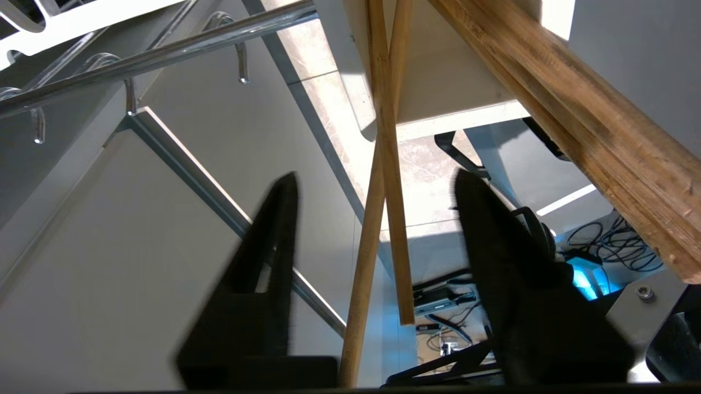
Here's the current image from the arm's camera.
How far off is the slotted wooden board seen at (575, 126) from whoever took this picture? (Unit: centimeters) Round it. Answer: around 10 cm
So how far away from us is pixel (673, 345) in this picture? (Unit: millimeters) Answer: around 239 mm
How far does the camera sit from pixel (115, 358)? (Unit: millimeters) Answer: around 285 mm
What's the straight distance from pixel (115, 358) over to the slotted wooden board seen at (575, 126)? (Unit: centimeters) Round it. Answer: around 34 cm
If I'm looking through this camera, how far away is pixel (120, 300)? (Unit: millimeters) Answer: around 299 mm
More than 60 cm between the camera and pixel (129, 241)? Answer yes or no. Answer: no
